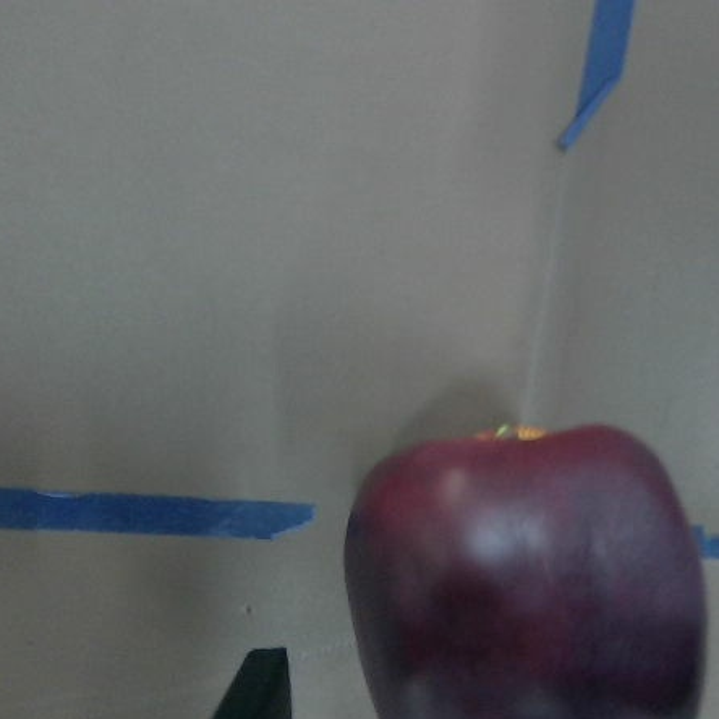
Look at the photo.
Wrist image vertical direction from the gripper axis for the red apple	up
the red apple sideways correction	0.1 in to the right
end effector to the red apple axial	0.3 in
